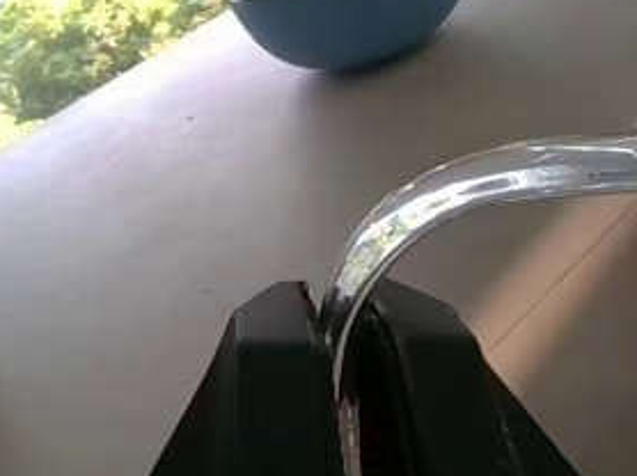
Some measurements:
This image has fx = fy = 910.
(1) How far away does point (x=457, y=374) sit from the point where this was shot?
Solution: 7.6 centimeters
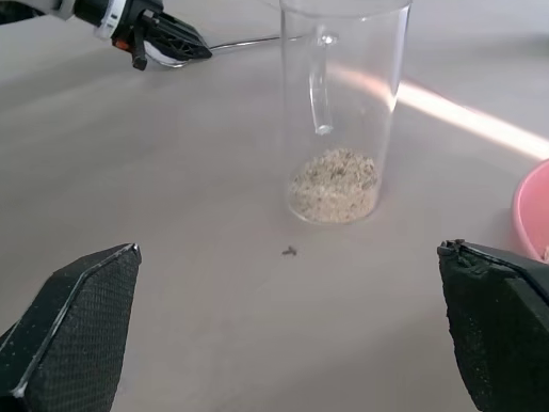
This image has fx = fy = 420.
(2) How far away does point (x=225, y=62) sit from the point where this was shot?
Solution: 44.2 centimeters
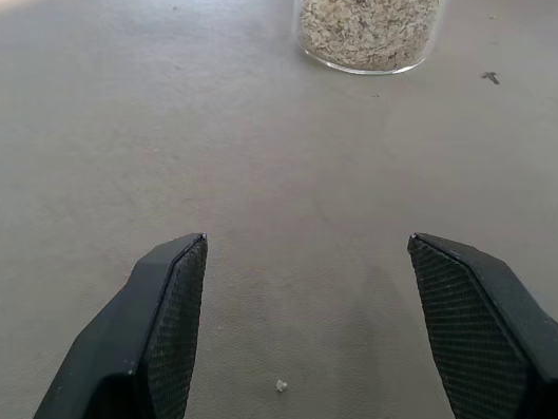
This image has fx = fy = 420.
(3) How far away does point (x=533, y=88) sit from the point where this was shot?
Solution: 18.0 centimeters
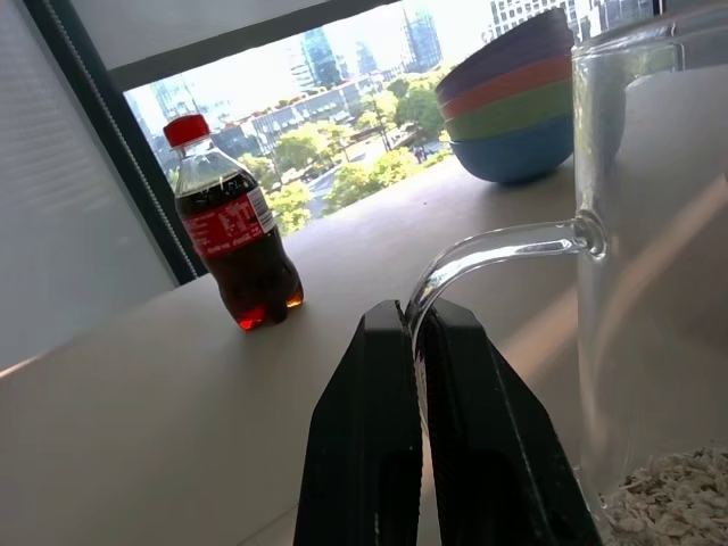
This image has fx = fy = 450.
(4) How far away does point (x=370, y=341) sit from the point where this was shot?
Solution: 7.6 centimeters
